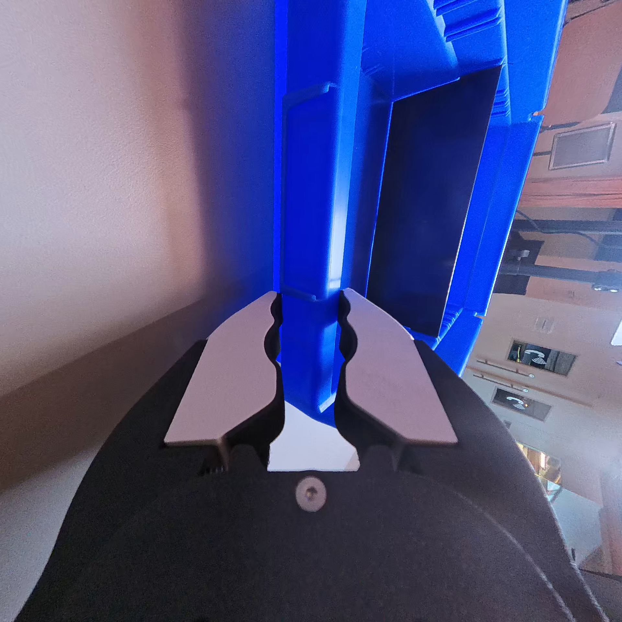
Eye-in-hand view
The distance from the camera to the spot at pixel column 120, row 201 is 9.1 cm.
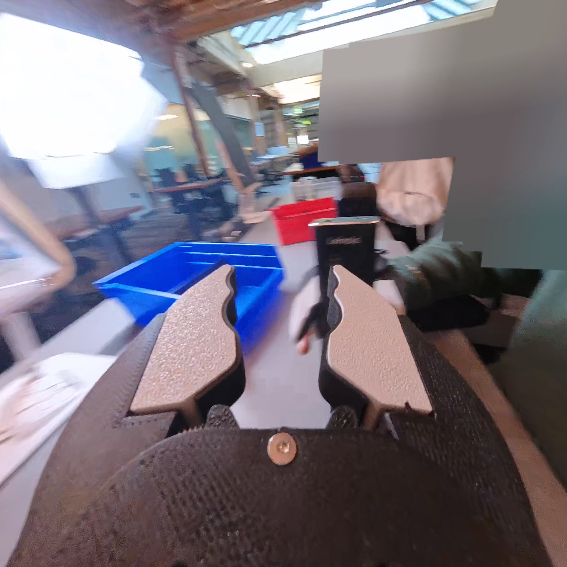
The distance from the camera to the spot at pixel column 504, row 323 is 45.1 cm.
